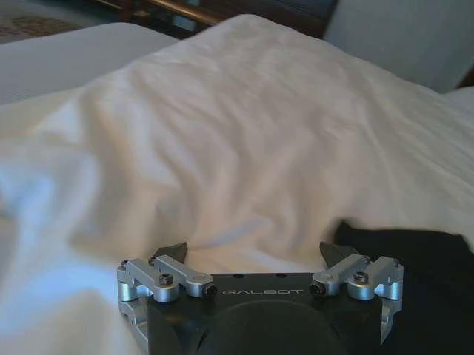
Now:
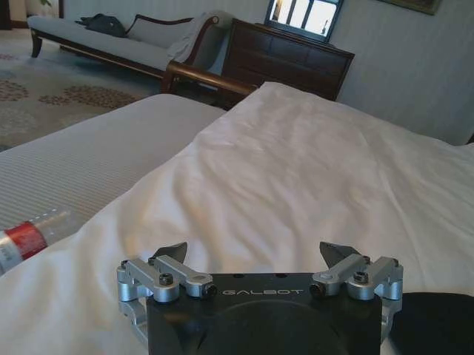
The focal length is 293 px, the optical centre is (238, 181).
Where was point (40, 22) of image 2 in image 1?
out of view
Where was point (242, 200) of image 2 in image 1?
[178, 117]
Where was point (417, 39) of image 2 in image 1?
out of view
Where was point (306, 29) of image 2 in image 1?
out of view
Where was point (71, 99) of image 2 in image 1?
[20, 30]
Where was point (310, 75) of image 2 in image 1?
[293, 15]
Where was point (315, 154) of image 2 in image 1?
[285, 81]
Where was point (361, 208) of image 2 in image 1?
[331, 137]
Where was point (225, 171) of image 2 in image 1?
[164, 86]
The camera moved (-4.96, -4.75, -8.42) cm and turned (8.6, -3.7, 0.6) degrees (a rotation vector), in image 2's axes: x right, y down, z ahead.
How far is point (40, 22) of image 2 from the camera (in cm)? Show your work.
In image 1: out of view, so can't triangulate
Depth ≈ 278.2 cm
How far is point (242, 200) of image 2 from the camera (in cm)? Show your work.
In image 1: (178, 117)
Lens distortion: small
Without the rotation = (178, 117) rotated by (-8.6, 3.7, -0.6) degrees = (198, 163)
Shift in x = 198 - 242 = -44 px
Pixels from centre = 198 - 238 = -40 px
Depth = (focal length · move right - pixels from centre · move ahead) / shift = (293 · (-4.96) - (-40) · (-8.42)) / (-44) = (-1453.28 - 336.8) / (-44) = -1790.08 / (-44) = 40.7 cm
